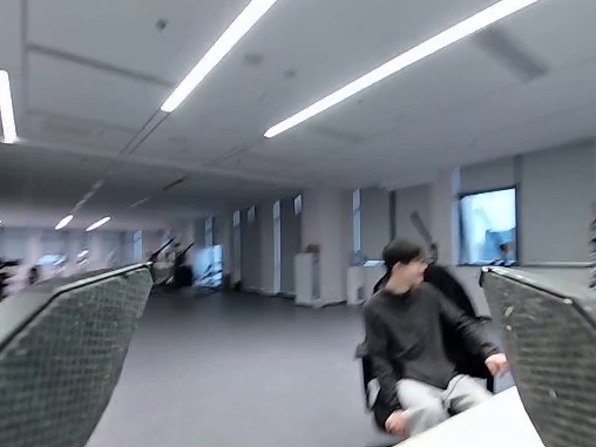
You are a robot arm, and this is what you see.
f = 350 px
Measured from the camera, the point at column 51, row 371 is 6cm away.
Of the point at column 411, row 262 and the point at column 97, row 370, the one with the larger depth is the point at column 411, row 262.
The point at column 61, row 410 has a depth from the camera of 7cm.
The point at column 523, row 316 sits 7cm from the camera.
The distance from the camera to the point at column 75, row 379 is 7cm.
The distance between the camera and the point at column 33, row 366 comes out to 6cm.
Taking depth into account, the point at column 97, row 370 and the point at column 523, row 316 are 9cm apart.
